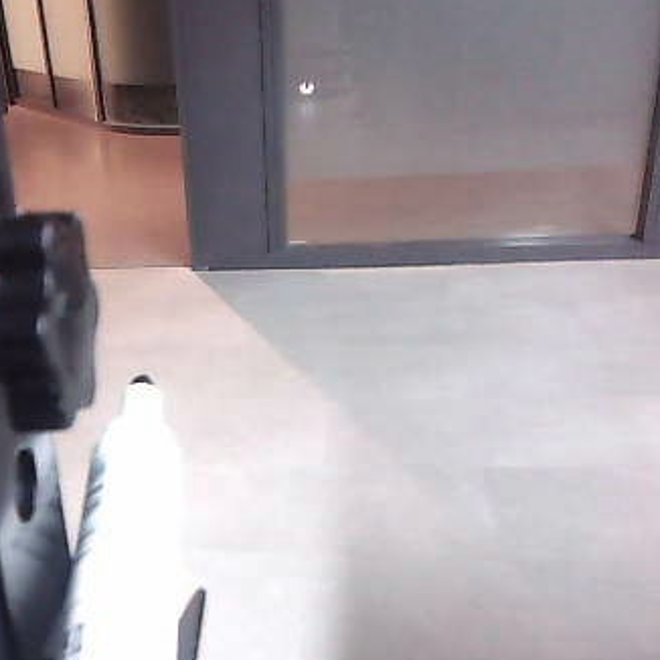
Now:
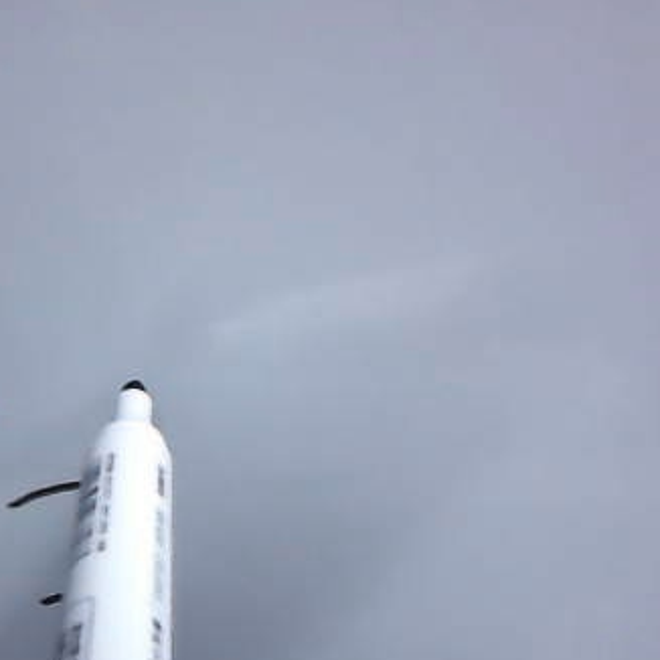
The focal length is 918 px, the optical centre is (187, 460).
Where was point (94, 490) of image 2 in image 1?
moved
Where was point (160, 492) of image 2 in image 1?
moved
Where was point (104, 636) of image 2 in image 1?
moved
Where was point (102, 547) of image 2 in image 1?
moved
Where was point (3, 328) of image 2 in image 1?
out of view
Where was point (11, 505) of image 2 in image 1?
out of view
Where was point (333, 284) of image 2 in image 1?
out of view
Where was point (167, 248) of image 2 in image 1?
out of view
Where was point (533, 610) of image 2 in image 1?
out of view
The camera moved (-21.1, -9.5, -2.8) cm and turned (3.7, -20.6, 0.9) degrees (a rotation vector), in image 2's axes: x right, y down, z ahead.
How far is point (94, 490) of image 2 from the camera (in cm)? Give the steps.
Same point in image 1: it moved, so can't triangulate
Depth ≈ 13.1 cm
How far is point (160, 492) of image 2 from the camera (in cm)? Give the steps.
Same point in image 1: it moved, so can't triangulate
Depth ≈ 13.5 cm
